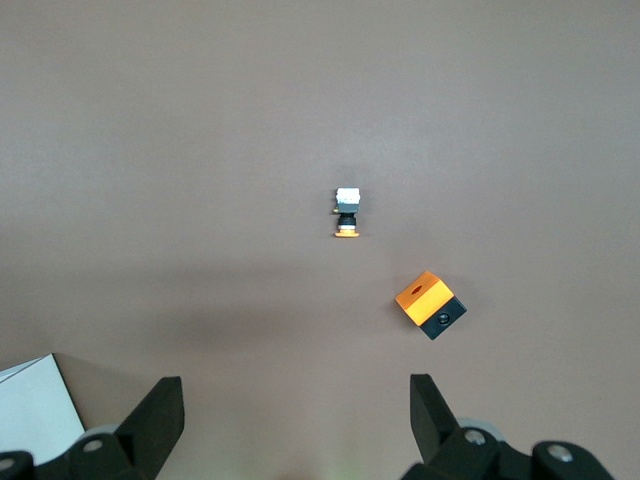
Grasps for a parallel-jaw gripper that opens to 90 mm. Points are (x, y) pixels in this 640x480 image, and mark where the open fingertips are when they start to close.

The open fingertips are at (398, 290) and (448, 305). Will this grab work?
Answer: No

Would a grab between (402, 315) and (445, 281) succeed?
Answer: Yes

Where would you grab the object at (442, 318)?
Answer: [[408, 324], [452, 286]]

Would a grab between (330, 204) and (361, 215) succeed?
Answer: Yes

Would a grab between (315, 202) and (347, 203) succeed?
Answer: No

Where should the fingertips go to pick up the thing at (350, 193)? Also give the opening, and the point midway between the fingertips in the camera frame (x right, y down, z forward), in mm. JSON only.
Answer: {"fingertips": [[330, 212], [362, 213]], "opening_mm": 51, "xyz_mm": [39, -46, 627]}

